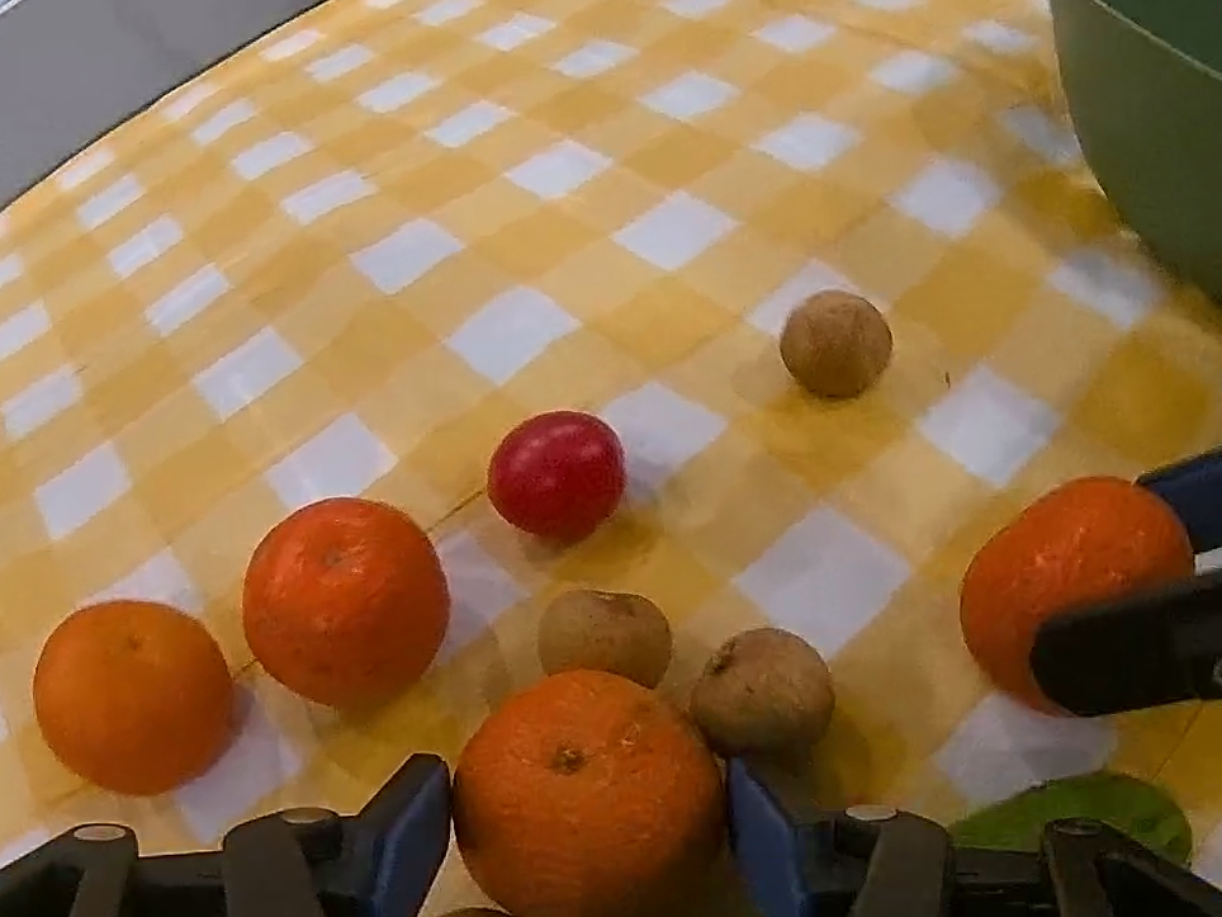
[request] In this image, is the cherry tomato narrower than 2.7 inches? Write 1 for yes and 0 for no.
[reply] 1
[request] Which is at a greater distance from the camera, the green bowl or the cherry tomato?
[reply] The green bowl.
